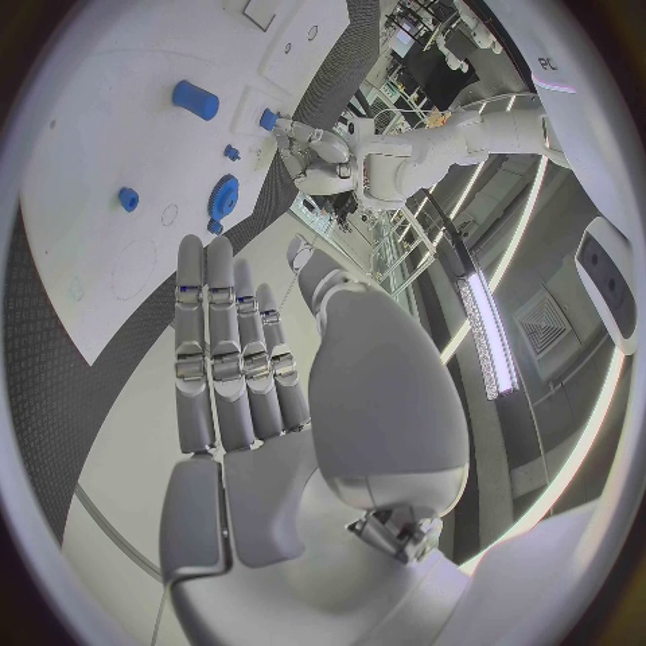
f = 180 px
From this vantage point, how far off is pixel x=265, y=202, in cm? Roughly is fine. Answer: Approximately 46 cm.
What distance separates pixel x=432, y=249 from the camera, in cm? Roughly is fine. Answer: Approximately 121 cm.
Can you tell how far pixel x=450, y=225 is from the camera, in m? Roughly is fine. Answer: Approximately 0.59 m.
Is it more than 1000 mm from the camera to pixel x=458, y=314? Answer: Yes.
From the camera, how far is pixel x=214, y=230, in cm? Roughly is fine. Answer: Approximately 26 cm.
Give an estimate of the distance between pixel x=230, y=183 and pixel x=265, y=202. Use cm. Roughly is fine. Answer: Approximately 26 cm.
